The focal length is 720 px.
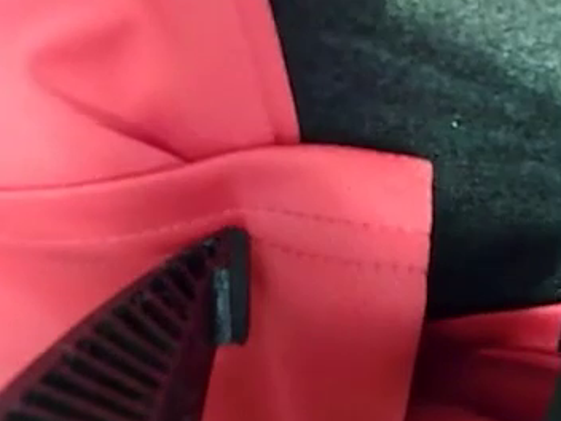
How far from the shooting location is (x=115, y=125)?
0.419 feet

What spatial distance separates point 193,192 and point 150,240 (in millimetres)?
14

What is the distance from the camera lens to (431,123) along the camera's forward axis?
12.3 cm

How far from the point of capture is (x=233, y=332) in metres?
0.124

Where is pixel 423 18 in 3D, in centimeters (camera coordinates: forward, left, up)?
(11.1, -2.2, 3.0)

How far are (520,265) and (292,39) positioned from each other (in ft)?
0.209

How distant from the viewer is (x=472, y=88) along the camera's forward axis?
4.64 inches

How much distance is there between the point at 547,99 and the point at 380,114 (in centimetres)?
2.7

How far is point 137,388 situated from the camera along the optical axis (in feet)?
0.312

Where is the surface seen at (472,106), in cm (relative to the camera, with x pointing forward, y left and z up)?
(12.0, -3.2, 1.7)

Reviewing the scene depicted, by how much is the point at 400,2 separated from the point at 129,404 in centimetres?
6.9

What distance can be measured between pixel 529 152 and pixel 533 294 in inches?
1.31

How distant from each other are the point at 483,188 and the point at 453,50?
0.029m

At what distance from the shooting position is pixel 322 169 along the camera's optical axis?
0.124 metres

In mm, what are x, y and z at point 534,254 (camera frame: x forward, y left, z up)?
(140, -48, -8)

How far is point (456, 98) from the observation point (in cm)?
11.9

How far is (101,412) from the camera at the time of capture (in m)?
0.091

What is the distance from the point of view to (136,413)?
0.092m
